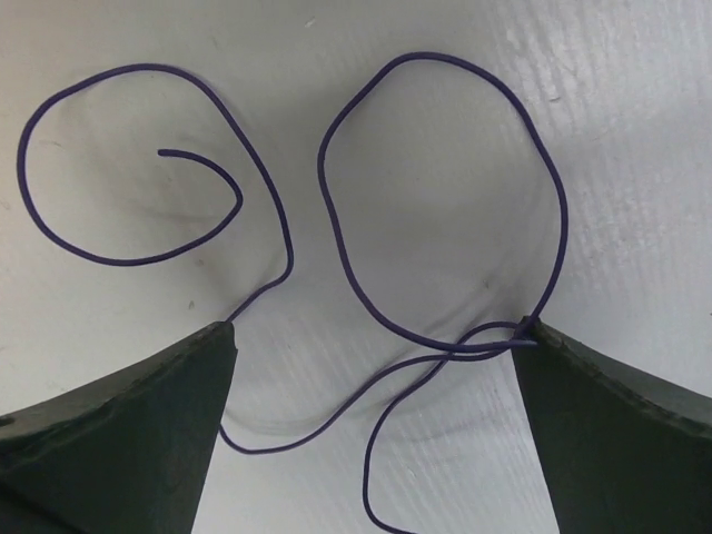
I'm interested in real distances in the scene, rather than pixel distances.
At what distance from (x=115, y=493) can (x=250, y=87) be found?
0.10 m

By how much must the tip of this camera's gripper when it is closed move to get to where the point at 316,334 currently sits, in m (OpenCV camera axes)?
(-0.017, 0.006, 0.014)

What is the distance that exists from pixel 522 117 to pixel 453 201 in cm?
2.9

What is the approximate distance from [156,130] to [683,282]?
0.16 meters

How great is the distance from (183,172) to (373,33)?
0.228ft

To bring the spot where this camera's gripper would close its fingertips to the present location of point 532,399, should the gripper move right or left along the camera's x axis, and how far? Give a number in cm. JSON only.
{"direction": "right", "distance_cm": 4.5}

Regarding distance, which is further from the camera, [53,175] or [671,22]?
[53,175]

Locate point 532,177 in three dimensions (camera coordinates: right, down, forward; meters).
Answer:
(0.049, -0.025, 0.132)

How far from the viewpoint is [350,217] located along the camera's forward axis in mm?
145

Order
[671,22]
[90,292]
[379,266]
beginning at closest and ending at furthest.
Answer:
[671,22], [379,266], [90,292]

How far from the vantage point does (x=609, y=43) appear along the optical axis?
4.60 inches

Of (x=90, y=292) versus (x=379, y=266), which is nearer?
(x=379, y=266)

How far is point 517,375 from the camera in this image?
144 millimetres

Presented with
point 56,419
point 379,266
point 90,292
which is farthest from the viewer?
point 90,292

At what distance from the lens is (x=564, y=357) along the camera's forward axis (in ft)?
0.35

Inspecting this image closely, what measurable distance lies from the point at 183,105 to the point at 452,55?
77 millimetres

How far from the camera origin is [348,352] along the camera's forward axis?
6.50 inches

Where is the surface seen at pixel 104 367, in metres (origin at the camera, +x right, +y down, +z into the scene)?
(-0.096, 0.038, 0.184)

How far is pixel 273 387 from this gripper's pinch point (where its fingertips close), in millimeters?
51

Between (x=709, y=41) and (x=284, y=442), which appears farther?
(x=284, y=442)

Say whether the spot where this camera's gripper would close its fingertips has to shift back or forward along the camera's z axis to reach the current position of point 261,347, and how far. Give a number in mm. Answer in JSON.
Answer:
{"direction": "forward", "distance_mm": 20}

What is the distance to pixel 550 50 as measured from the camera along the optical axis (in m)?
0.12

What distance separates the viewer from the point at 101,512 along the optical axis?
79 mm

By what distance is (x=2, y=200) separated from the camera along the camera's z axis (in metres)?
0.16

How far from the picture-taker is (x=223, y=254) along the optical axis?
157 mm

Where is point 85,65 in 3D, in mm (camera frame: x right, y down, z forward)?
(-77, -58, 139)
